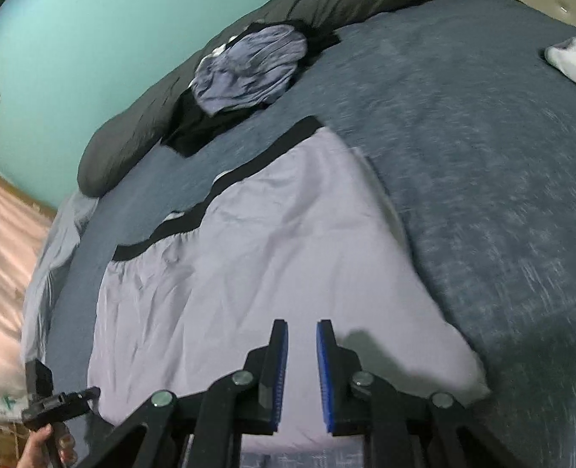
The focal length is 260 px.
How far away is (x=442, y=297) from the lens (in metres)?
0.170

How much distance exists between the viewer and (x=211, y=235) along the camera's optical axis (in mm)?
300

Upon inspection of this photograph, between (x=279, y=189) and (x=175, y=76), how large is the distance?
98.1 cm

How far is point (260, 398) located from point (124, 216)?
0.812 meters

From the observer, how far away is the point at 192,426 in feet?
0.207

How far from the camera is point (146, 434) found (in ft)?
0.161

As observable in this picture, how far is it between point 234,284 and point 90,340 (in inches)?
19.73

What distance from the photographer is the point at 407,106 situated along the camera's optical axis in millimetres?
302

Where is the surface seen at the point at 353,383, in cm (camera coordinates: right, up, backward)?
(2.1, -4.8, -7.3)

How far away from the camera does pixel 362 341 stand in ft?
0.456

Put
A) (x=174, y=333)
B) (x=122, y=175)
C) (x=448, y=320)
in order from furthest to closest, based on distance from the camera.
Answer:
(x=122, y=175), (x=174, y=333), (x=448, y=320)

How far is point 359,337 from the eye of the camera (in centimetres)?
14.2

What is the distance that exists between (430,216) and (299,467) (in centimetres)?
24.3

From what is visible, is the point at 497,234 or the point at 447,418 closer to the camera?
the point at 447,418

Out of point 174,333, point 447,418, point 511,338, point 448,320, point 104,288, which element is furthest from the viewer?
point 104,288

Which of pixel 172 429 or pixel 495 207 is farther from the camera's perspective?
pixel 495 207

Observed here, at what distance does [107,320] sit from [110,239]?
46.2 cm

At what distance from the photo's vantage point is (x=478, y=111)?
9.09 inches

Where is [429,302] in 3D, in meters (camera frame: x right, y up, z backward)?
(0.080, -0.038, -0.129)

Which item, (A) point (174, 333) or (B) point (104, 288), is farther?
(B) point (104, 288)

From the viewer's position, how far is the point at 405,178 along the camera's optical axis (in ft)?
0.812

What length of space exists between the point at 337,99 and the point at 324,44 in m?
0.399

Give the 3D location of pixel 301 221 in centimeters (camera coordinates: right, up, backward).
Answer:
(1.1, 1.1, -22.4)
